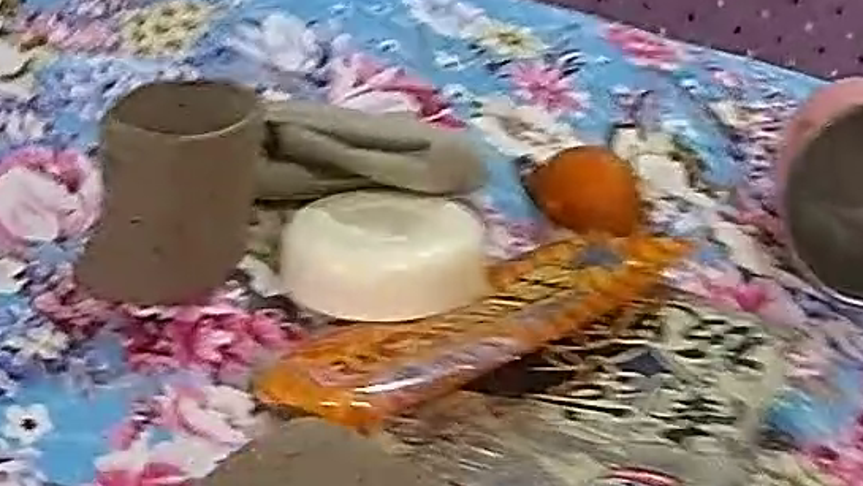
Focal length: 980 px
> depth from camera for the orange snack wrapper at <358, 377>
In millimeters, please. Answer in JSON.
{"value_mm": 214}
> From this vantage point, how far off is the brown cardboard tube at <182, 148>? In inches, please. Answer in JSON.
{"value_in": 9.7}
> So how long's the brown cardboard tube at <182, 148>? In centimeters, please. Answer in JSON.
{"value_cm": 6.5}
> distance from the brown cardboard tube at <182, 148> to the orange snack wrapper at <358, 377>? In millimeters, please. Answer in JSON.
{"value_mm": 79}
